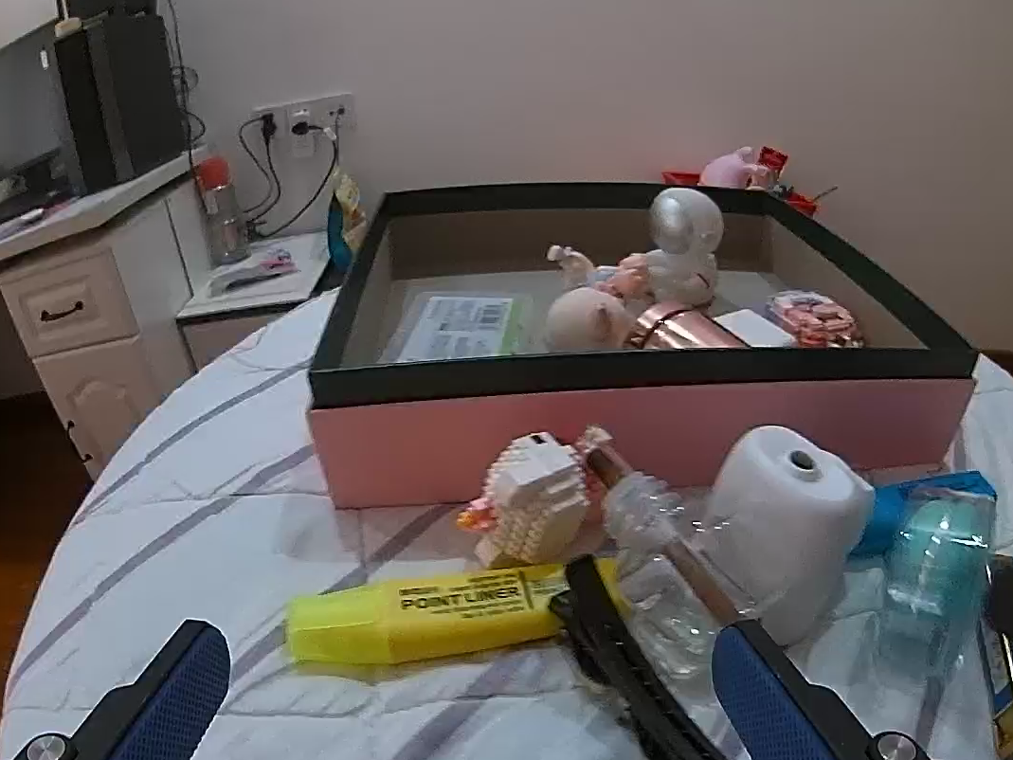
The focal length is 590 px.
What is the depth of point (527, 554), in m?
0.176
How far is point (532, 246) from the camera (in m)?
0.371
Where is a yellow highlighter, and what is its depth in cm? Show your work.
Pixel: (428, 614)
Endpoints: (284, 643), (551, 596)
Apparent span = √((551 − 284)² + (643 − 596)²) = 271 px
Actual span ≈ 7.9 cm
Depth = focal length × actual span / apparent span = 590 × 7.9 / 271 = 17.2 cm
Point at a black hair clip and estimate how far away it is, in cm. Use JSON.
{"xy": [660, 704], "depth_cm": 13.0}
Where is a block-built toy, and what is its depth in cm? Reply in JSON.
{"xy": [537, 510], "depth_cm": 16.9}
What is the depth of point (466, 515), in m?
0.176
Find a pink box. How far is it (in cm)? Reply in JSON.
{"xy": [632, 429], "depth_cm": 19.4}
